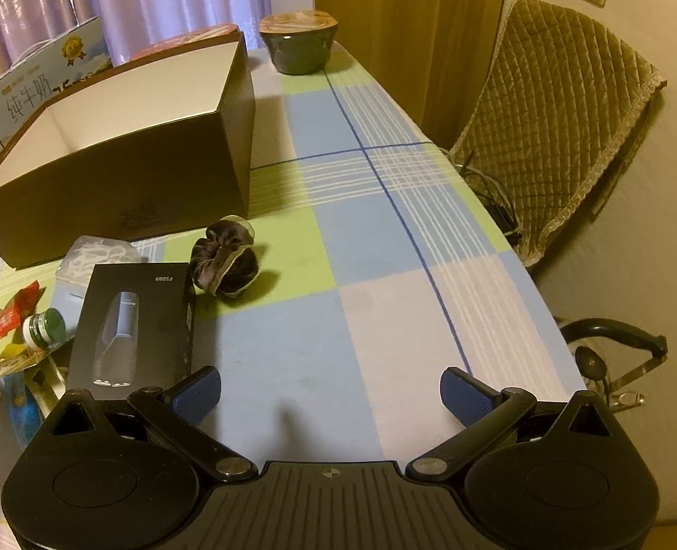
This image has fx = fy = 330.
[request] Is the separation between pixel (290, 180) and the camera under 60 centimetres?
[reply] yes
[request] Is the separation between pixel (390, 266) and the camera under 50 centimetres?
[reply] yes
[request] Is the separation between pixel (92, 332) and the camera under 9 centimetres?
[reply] no
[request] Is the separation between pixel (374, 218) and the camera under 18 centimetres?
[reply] no
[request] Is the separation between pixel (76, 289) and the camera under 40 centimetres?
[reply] yes
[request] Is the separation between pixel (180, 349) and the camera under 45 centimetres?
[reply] yes
